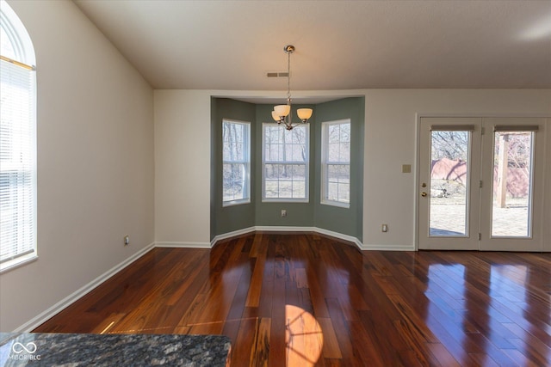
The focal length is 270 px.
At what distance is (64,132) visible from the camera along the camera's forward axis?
7.85ft

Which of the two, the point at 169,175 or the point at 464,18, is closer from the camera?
the point at 464,18

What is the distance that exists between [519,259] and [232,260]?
3998 mm

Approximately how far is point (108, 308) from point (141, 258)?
4.49 ft

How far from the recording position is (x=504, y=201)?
4.05 m

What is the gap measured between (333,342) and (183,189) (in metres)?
3.07

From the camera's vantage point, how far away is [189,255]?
3812mm

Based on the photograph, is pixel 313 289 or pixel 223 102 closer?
pixel 313 289

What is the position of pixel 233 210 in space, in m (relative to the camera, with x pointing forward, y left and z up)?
(4.83, 0.75, -0.48)

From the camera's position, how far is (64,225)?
7.93 ft

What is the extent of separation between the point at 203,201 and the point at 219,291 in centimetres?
176

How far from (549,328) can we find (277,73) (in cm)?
369

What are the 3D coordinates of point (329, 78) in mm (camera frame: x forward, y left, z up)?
(3777, -754, 1472)

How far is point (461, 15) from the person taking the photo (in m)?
2.62

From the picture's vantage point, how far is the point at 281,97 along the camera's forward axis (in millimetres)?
4207

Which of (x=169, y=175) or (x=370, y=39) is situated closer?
(x=370, y=39)

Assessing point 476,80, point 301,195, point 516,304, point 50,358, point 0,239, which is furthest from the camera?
point 301,195

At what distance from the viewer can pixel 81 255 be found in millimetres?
2623

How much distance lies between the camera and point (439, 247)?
412 cm

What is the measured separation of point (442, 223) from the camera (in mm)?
4125

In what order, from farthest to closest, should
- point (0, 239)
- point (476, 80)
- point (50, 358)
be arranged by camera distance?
point (476, 80), point (0, 239), point (50, 358)

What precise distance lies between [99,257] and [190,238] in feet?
4.68

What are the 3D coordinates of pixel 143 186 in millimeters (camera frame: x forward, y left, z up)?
(3818, 1873, -49)
